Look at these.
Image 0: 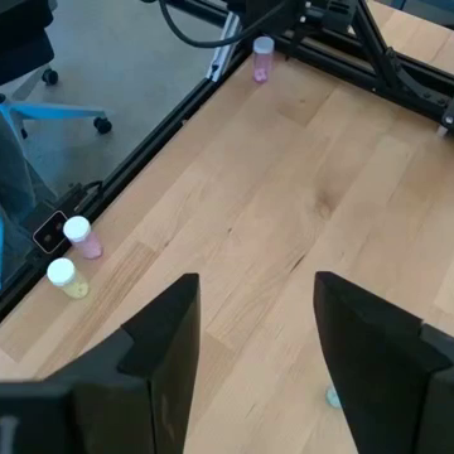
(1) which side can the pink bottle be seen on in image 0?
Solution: Left
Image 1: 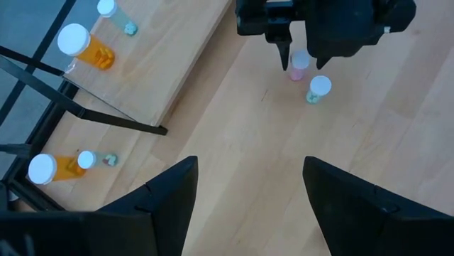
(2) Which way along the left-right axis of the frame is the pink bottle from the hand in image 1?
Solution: Right
